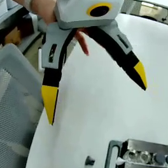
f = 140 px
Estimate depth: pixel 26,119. It's about 29.8 cm away.
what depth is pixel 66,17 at Somewhere near 14.7 cm.
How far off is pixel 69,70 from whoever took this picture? Its depth is about 37.5 cm.
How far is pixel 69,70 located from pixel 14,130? Around 21.1 cm, point to point.
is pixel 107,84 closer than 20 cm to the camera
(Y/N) N
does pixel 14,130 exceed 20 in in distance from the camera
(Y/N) N
